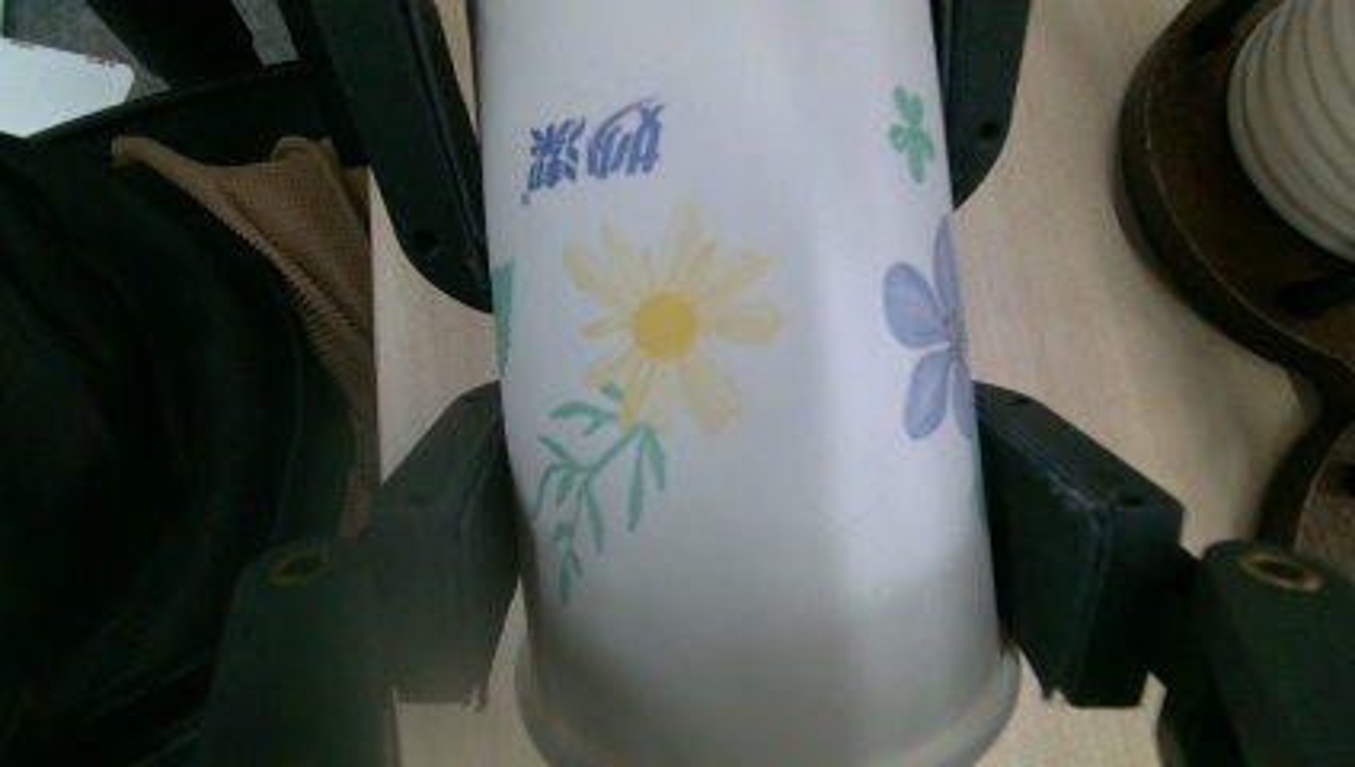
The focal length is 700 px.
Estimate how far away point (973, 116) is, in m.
0.08
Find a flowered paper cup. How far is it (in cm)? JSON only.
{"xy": [739, 391], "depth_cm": 5.6}
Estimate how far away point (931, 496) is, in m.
0.06
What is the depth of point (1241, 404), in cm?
14.9
